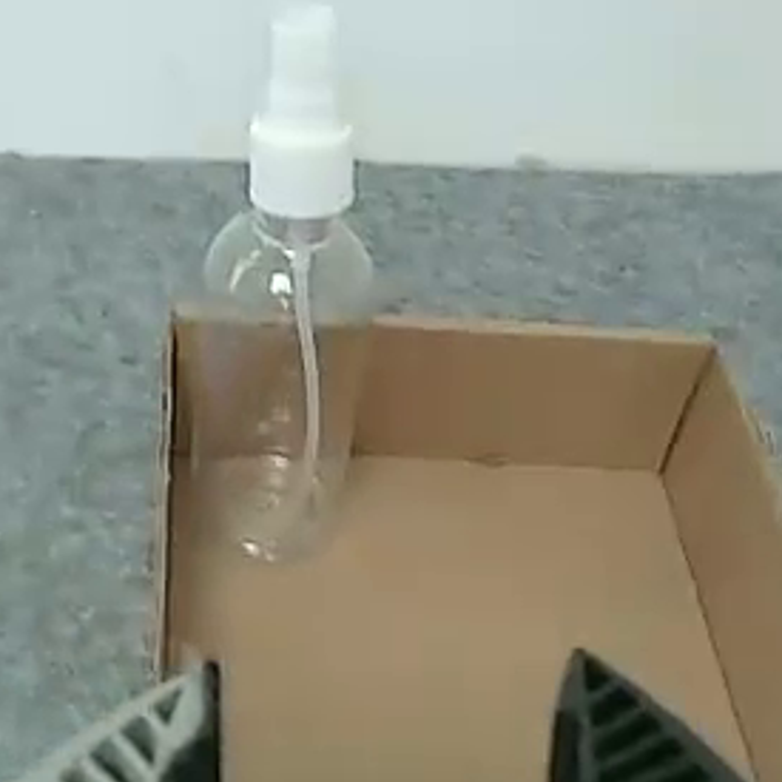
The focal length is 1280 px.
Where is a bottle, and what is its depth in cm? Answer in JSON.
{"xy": [285, 277], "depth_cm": 29.8}
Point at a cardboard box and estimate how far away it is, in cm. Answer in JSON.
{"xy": [558, 487], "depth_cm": 38.7}
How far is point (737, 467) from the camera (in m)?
0.352
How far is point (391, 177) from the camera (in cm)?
48.7
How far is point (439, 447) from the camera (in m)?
0.384
